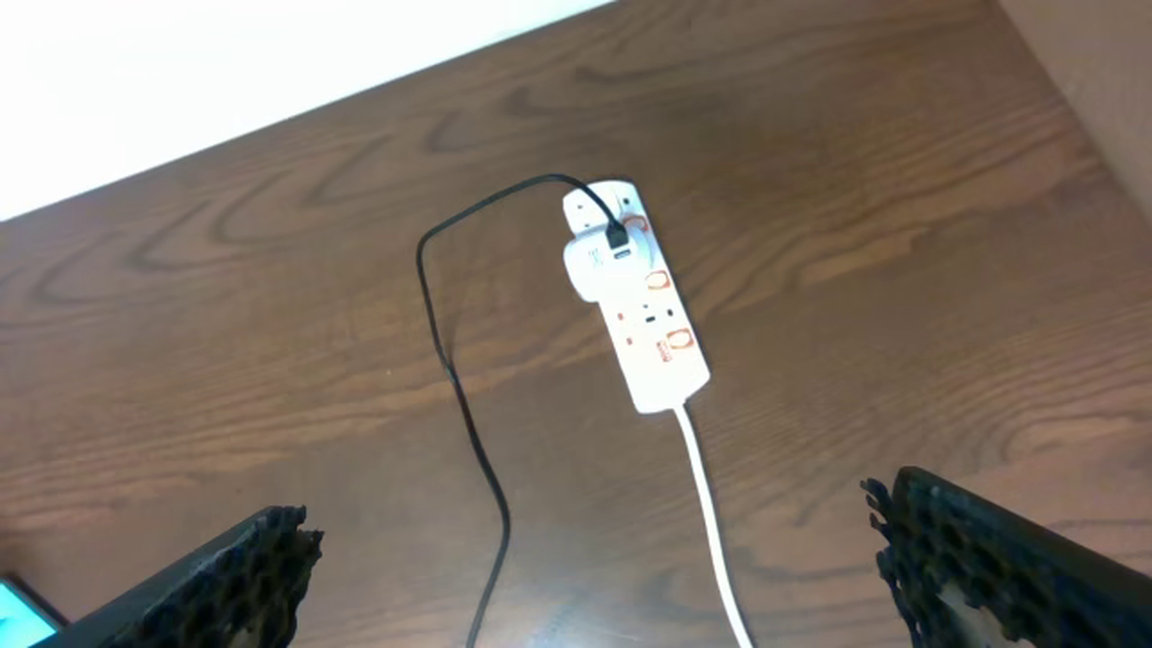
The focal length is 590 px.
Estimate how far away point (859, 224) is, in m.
0.50
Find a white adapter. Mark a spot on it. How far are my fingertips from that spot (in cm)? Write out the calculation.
Where the fingertips would meet: pixel (569, 535), depth ~ 9.5 cm
White adapter: pixel (621, 278), depth ~ 46.6 cm
Forward = object depth - fingertip depth = 46.6 - 9.5 = 37.1 cm
Right of the fingertips ~ 4.1 cm
Down from the fingertips ~ -6.9 cm
Straight-line distance = sqrt(forward**2 + right**2 + down**2) = sqrt(37.1**2 + 4.1**2 + (-6.9)**2) = 38.0 cm
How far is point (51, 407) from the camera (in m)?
0.57
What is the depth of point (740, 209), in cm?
52.1
